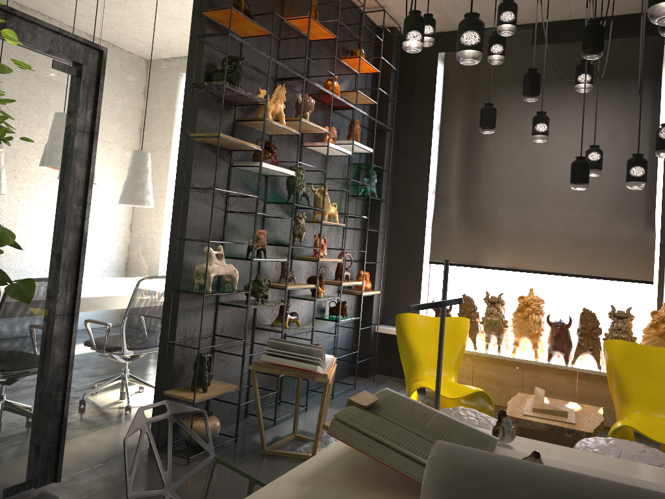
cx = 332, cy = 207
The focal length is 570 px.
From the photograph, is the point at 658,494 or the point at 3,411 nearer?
the point at 658,494

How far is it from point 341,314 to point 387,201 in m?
1.41

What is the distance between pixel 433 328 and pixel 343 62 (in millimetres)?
2499

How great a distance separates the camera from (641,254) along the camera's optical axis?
5451mm

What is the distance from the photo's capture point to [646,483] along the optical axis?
1.60m

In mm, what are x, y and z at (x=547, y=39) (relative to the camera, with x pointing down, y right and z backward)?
(-1759, 2257, -6023)

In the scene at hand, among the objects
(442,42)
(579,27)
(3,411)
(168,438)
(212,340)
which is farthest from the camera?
(442,42)

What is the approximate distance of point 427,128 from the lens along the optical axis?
21.4 ft

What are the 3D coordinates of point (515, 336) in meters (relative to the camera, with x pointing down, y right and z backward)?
(1.19, 1.69, -5.31)

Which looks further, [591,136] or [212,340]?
[591,136]

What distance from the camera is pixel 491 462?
4.03ft

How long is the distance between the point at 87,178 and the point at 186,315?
3.88ft

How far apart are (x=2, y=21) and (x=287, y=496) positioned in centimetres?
135

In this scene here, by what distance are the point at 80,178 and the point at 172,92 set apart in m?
0.91

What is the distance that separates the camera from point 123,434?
3507mm

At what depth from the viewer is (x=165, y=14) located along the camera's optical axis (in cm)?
367

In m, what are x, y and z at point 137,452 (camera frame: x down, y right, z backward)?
(0.80, -0.64, -1.89)

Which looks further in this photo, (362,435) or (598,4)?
(598,4)

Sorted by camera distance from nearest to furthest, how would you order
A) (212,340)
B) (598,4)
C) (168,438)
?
(168,438)
(212,340)
(598,4)

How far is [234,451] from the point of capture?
3.85 m

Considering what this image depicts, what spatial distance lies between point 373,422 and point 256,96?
290 centimetres

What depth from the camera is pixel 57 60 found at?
3.02m

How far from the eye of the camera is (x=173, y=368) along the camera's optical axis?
3779mm
